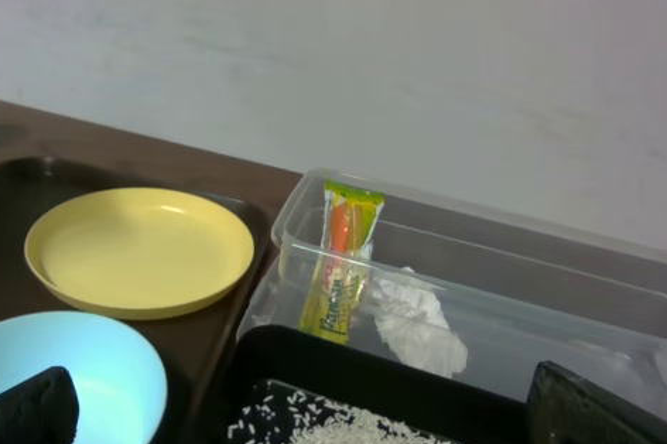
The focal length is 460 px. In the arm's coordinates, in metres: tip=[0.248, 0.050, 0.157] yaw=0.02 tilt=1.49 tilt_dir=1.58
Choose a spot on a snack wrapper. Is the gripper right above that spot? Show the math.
Snack wrapper: pixel (341, 262)
Spot straight below the gripper: below the image
Gap right in the image: about 0.043 m
Gap up in the image: about 0.195 m
Image right, in the arm's axes = (cos(yaw), sin(yaw)) = (cos(0.02), sin(0.02)) = (1.000, 0.020)
Image up, in the arm's axes = (-sin(yaw), cos(yaw)) = (-0.020, 1.000)
Move = gap right * image right + gap up * image up = 0.043 * (1.000, 0.020) + 0.195 * (-0.020, 1.000) = (0.039, 0.196) m
Goal = tip + move = (0.248, 0.050) + (0.039, 0.196) = (0.287, 0.246) m
Length of the move = sqrt(0.039^2 + 0.196^2) = 0.200 m
Lined up (within 0.02 m)? 0.200 >= 0.02, so no
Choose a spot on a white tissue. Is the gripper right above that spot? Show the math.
White tissue: pixel (416, 325)
Spot straight below the gripper: below the image
Gap right in the image: about 0.105 m
Gap up in the image: about 0.191 m
Image right, in the arm's axes = (cos(yaw), sin(yaw)) = (cos(0.02), sin(0.02)) = (1.000, 0.020)
Image up, in the arm's axes = (-sin(yaw), cos(yaw)) = (-0.020, 1.000)
Move = gap right * image right + gap up * image up = 0.105 * (1.000, 0.020) + 0.191 * (-0.020, 1.000) = (0.101, 0.193) m
Goal = tip + move = (0.248, 0.050) + (0.101, 0.193) = (0.349, 0.243) m
Length of the move = sqrt(0.101^2 + 0.193^2) = 0.218 m
Lined up (within 0.02 m)? 0.218 >= 0.02, so no
